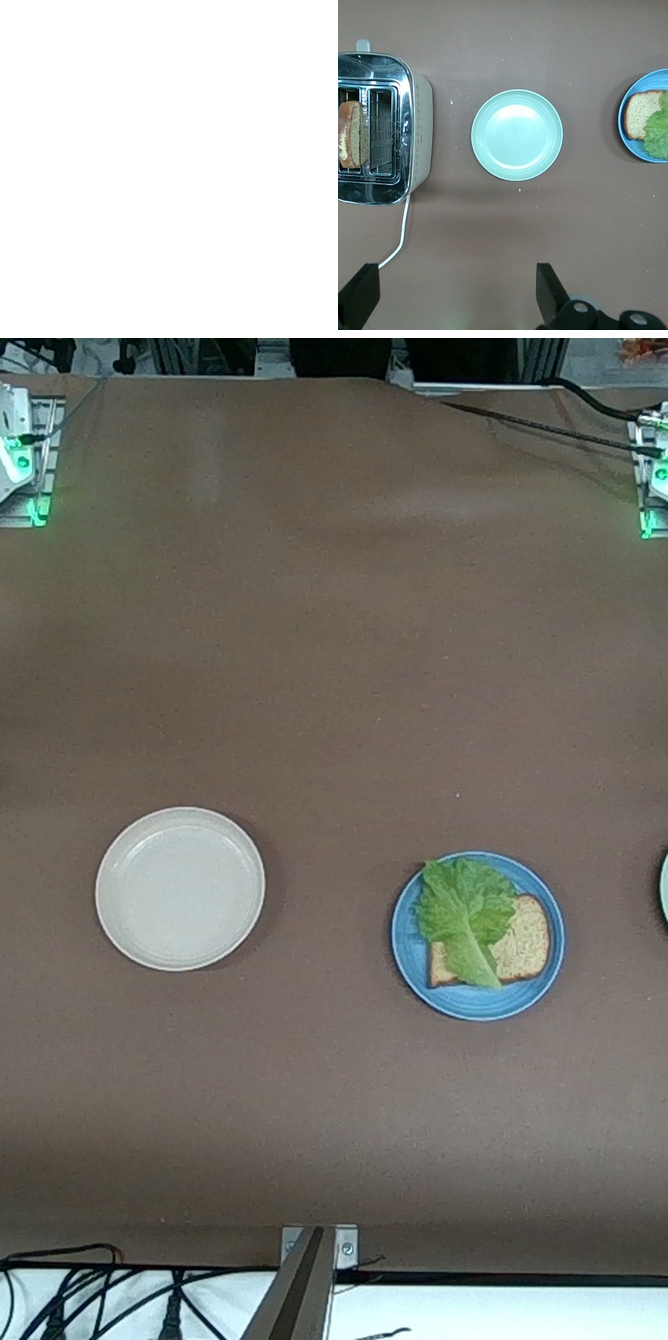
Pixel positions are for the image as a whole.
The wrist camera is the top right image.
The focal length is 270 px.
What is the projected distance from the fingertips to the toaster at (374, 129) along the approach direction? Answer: 0.289 m
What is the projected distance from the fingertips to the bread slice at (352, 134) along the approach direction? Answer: 0.238 m
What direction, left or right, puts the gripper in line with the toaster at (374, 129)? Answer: left
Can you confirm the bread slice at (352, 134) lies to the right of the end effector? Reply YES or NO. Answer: NO
